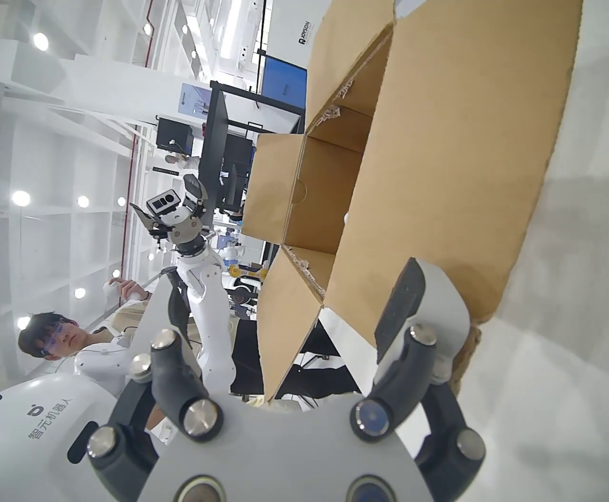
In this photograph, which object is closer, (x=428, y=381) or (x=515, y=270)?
(x=428, y=381)

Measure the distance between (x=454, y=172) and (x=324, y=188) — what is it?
0.381 metres

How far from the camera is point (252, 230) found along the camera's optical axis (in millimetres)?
542

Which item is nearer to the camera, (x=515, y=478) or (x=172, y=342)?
(x=172, y=342)

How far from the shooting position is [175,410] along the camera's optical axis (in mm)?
60

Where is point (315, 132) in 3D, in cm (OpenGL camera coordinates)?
(3.1, 22.5, -43.5)

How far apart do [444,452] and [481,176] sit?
0.412 feet

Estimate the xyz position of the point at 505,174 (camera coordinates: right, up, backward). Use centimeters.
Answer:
(10.4, 3.8, -10.8)

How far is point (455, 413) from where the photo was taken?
0.234 ft

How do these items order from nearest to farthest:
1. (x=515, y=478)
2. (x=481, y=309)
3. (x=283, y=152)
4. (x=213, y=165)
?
(x=481, y=309) → (x=515, y=478) → (x=283, y=152) → (x=213, y=165)

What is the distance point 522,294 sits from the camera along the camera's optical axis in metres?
0.190

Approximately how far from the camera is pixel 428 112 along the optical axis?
0.141 m

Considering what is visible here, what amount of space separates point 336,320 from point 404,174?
16.20 inches

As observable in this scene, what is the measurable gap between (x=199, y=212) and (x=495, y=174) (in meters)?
0.466

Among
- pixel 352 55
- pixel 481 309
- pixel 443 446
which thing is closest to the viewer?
pixel 443 446

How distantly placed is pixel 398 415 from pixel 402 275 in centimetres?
5.2

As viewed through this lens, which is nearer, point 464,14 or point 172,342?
point 172,342

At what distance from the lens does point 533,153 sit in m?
0.099

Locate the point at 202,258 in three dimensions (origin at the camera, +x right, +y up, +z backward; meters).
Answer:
(-0.218, -0.021, -0.515)

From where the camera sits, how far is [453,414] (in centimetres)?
7.1

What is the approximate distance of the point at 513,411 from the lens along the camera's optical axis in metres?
0.177

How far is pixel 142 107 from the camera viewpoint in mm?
2757

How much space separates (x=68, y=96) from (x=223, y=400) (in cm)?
433.1
